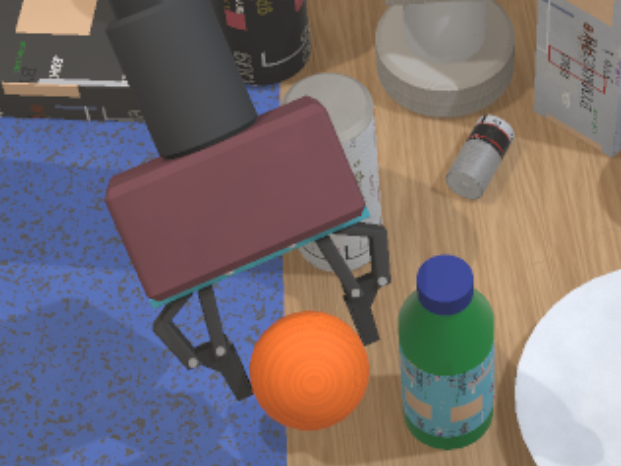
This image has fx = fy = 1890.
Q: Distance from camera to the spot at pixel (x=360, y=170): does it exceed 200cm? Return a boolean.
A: false
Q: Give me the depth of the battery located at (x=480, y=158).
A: around 117.8cm
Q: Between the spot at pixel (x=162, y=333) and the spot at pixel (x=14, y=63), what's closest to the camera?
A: the spot at pixel (x=162, y=333)
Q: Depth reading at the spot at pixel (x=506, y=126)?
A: around 119.4cm
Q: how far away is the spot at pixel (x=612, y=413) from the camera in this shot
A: around 109.0cm
